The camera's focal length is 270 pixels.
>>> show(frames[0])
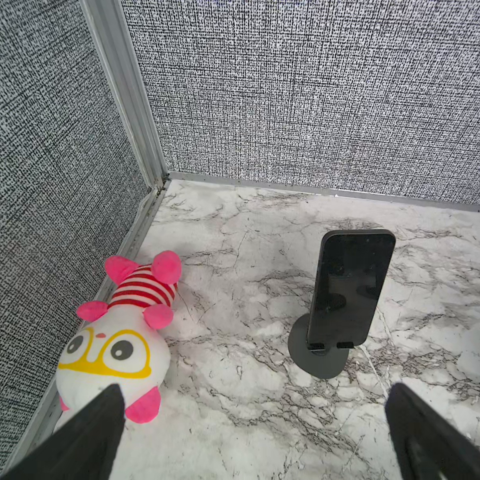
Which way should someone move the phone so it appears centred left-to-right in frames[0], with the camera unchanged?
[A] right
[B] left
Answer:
B
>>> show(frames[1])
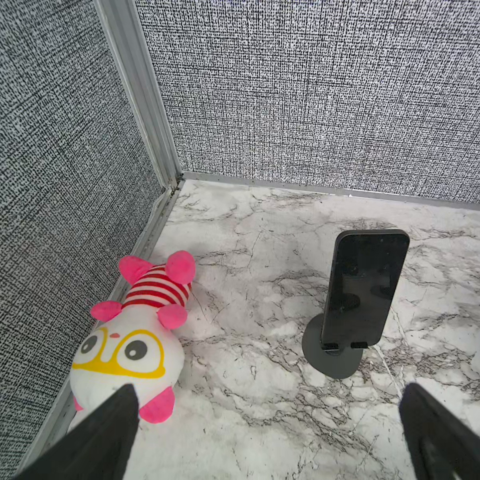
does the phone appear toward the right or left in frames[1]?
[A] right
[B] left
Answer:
A
